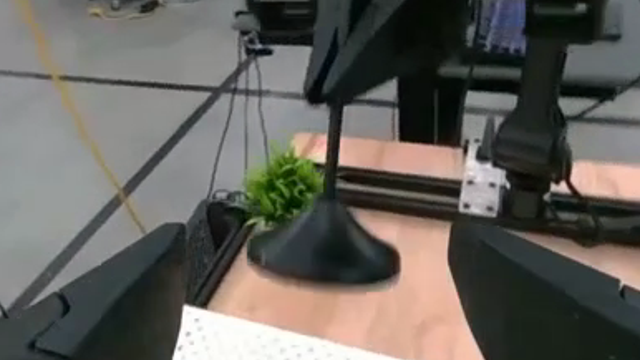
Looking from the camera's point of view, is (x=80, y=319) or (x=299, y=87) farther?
(x=299, y=87)

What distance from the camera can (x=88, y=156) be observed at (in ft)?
8.67

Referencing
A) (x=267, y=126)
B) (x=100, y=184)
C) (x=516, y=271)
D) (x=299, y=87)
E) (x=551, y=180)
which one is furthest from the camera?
(x=299, y=87)

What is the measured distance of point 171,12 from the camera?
4.30 meters

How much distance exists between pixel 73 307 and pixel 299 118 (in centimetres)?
269.0

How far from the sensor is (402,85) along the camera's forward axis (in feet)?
3.53

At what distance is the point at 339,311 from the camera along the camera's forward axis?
0.68 metres

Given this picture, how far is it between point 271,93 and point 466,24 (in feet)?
9.15

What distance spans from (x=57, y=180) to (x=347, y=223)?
102.63 inches

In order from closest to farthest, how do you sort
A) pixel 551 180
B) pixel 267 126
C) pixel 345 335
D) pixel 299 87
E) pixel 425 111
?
pixel 345 335, pixel 551 180, pixel 425 111, pixel 267 126, pixel 299 87

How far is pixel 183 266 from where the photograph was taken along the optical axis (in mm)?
100

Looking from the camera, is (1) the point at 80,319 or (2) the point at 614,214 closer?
(1) the point at 80,319

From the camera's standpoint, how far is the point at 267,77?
3167 mm

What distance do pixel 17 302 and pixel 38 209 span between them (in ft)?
1.83

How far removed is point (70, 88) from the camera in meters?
3.31

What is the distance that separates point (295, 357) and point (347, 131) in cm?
217.5

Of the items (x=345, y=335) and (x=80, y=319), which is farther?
(x=345, y=335)

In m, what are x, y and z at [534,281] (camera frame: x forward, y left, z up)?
(0.082, -0.031, -0.015)

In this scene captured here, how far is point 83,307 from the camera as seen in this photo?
6.8cm

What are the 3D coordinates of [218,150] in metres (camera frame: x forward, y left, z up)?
(2.548, 0.493, 0.144)

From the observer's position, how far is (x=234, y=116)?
111.00 inches

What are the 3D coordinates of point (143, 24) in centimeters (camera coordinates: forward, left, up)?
(413.5, 142.1, 125.3)

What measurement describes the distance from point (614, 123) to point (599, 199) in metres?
1.98
